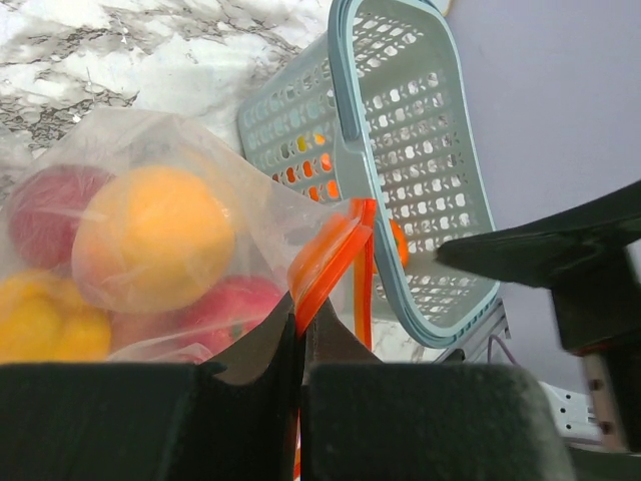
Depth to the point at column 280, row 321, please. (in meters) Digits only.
0.104
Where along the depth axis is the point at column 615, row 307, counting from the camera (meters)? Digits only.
0.192
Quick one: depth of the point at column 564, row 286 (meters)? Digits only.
0.219
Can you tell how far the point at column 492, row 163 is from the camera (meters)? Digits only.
0.756
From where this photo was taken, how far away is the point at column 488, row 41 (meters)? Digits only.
0.711
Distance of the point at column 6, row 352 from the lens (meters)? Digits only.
0.194
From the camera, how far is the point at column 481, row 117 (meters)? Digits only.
0.748
